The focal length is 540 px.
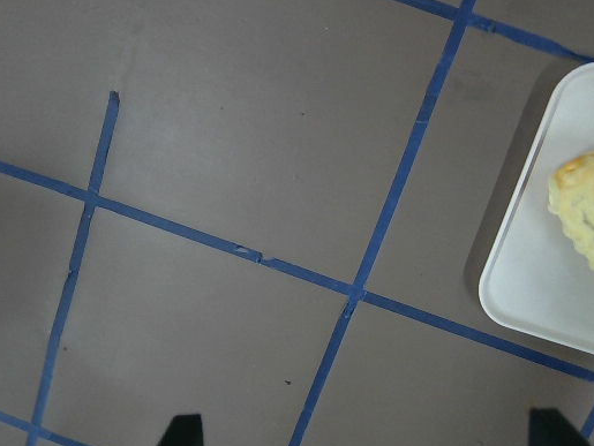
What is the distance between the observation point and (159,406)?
0.514m

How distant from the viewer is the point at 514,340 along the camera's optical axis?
1.493 feet

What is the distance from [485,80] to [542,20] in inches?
2.36

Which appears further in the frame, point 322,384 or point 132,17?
point 322,384

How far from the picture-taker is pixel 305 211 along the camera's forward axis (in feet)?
1.498

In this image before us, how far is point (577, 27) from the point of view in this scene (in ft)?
1.309

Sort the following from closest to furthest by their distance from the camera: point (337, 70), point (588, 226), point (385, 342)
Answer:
1. point (588, 226)
2. point (337, 70)
3. point (385, 342)

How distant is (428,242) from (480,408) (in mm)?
161

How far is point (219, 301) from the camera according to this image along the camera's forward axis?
48.4 centimetres

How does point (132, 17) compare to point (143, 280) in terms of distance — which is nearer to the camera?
point (132, 17)

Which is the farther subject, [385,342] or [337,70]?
[385,342]

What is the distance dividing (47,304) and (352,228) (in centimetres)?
29.1

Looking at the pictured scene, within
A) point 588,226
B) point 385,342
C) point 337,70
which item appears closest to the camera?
point 588,226

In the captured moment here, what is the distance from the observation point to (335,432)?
496 millimetres

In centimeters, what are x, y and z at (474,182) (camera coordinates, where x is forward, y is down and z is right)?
(43.3, -3.3, 14.5)

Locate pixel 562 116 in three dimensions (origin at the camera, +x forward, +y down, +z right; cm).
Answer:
(41.1, -8.3, 20.8)

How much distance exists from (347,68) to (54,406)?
42.1 centimetres

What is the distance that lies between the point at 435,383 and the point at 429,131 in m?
0.222

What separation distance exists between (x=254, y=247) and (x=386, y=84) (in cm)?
17.6

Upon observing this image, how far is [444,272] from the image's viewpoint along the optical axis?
452 mm

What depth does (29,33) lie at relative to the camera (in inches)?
17.99

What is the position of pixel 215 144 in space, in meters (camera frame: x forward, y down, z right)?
(0.455, -0.066, -0.069)

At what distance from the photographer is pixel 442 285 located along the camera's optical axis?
17.87 inches
